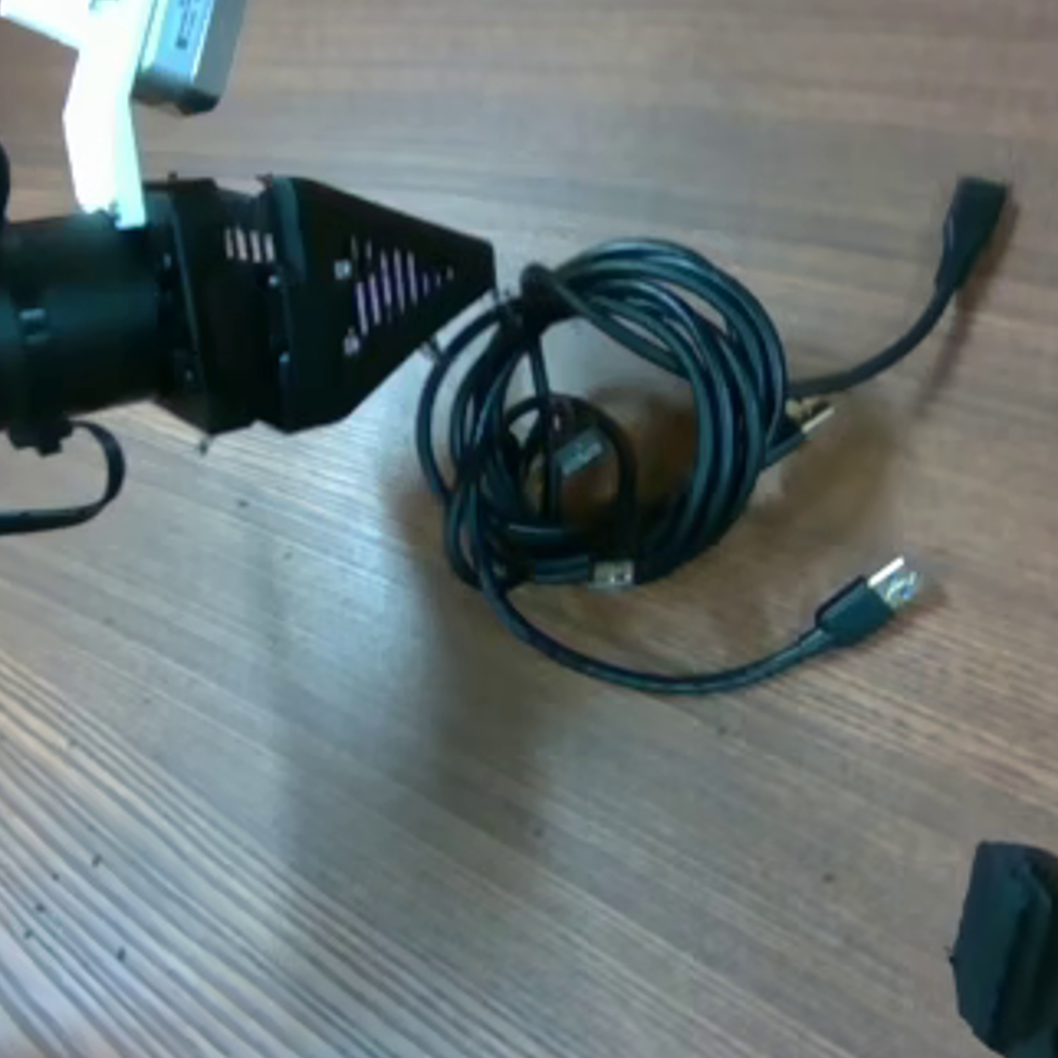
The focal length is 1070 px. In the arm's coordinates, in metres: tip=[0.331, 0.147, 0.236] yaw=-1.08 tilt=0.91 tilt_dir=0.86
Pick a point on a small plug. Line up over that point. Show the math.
Small plug: pixel (984, 195)
Spot straight below the gripper: (837, 935)
Error right in the picture ≈ 0.075 m
Error up in the picture ≈ 0.224 m
Picture right, in the arm's axes = (cos(yaw), sin(yaw)) = (cos(-1.08), sin(-1.08)) = (0.471, -0.882)
Picture up, in the arm's axes = (-sin(yaw), cos(yaw)) = (0.882, 0.471)
Move = error right · picture right + error up · picture up = 0.075 · (0.471, -0.882) + 0.224 · (0.882, 0.471) = (0.233, 0.039) m
Goal = tip + move = (0.331, 0.147) + (0.233, 0.039) = (0.564, 0.186) m
Length of the move = √(0.233² + 0.039²) = 0.236 m
Lined up before moving (within 0.02 m)? 0.236 ≥ 0.02, so no
